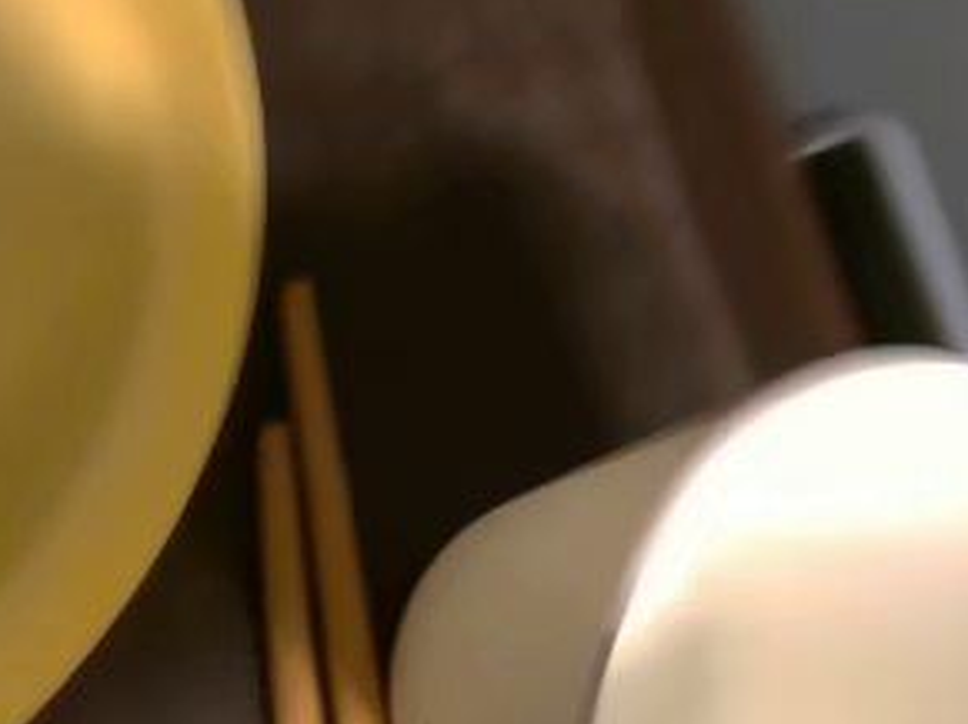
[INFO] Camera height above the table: 15.5 cm
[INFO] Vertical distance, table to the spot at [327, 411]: 0.0 cm
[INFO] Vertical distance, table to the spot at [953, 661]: 5.9 cm
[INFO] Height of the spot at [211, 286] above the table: 1.9 cm
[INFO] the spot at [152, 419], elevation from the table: 1.8 cm
